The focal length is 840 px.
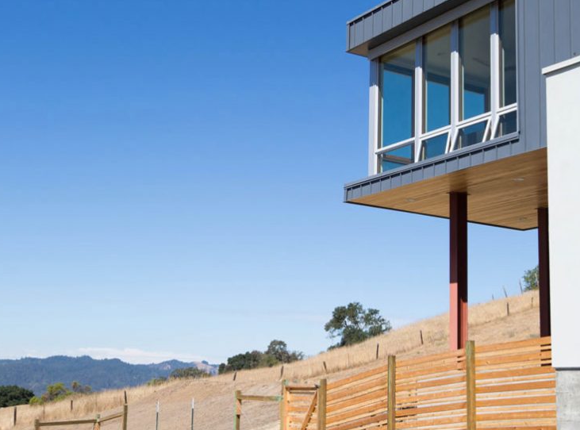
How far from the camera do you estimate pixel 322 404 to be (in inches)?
609

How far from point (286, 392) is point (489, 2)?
8.52 metres

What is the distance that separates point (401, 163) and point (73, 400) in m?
30.0

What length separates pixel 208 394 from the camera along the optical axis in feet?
124

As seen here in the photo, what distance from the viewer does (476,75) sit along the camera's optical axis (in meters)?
16.2

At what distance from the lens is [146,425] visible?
33.5 meters

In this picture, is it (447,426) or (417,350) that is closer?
(447,426)

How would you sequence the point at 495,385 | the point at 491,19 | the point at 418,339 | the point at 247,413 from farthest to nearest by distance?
1. the point at 418,339
2. the point at 247,413
3. the point at 491,19
4. the point at 495,385

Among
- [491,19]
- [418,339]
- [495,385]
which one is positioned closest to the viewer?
[495,385]

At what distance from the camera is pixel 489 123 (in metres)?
15.5

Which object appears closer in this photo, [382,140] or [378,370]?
[378,370]

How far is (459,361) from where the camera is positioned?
1377 cm

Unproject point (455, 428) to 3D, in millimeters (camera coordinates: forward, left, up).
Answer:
(13433, -2644, -3426)

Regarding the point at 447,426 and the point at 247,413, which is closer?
the point at 447,426

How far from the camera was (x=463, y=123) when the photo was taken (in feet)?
52.8

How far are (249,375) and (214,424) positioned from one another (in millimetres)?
10435

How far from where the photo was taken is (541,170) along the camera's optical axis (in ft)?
51.0

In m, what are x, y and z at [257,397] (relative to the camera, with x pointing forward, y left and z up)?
(17.63, 0.69, -3.86)

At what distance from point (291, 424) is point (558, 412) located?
6.76 m

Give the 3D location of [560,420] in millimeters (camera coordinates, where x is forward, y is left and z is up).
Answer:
(10773, -3469, -2640)

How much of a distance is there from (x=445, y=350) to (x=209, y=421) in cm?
932

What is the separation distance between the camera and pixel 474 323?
3646 centimetres

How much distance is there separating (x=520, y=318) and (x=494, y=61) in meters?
21.8
